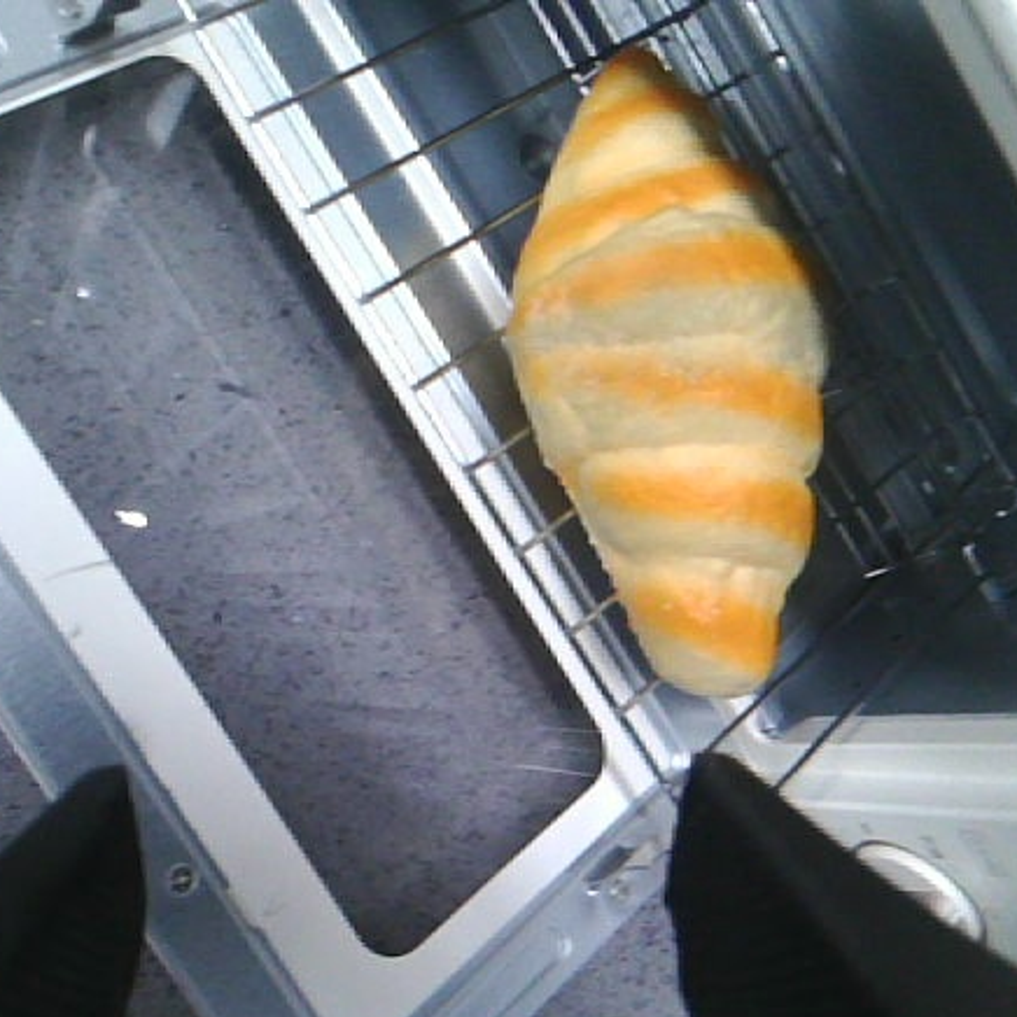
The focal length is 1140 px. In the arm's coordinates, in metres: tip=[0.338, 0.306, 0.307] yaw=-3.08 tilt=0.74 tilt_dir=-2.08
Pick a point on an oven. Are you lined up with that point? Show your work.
Oven: at (183, 449)
Spot straight below the gripper: (87, 846)
Error right in the picture ≈ 0.019 m
Error up in the picture ≈ 0.102 m
Picture right, in the arm's axes = (cos(yaw), sin(yaw)) = (cos(-3.08), sin(-3.08)) = (-0.998, -0.062)
Picture up, in the arm's axes = (-sin(yaw), cos(yaw)) = (0.062, -0.998)
Move = error right * picture right + error up * picture up = 0.019 * (-0.998, -0.062) + 0.102 * (0.062, -0.998) = (-0.013, -0.103) m
Target = tip + move = (0.338, 0.306) + (-0.013, -0.103) = (0.325, 0.203) m
Length of the move = sqrt((-0.013)^2 + (-0.103)^2) = 0.104 m
Lined up (within 0.02 m)? 0.104 >= 0.02, so no
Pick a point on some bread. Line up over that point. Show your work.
Bread: at (663, 337)
Spot straight below the gripper: (87, 846)
Error right in the picture ≈ 0.090 m
Error up in the picture ≈ 0.098 m
Picture right, in the arm's axes = (cos(yaw), sin(yaw)) = (cos(-3.08), sin(-3.08)) = (-0.998, -0.062)
Picture up, in the arm's axes = (-sin(yaw), cos(yaw)) = (0.062, -0.998)
Move = error right * picture right + error up * picture up = 0.090 * (-0.998, -0.062) + 0.098 * (0.062, -0.998) = (-0.084, -0.103) m
Target = tip + move = (0.338, 0.306) + (-0.084, -0.103) = (0.254, 0.203) m
Length of the move = sqrt((-0.084)^2 + (-0.103)^2) = 0.133 m
Lined up to begin with (within 0.02 m)? 0.133 >= 0.02, so no
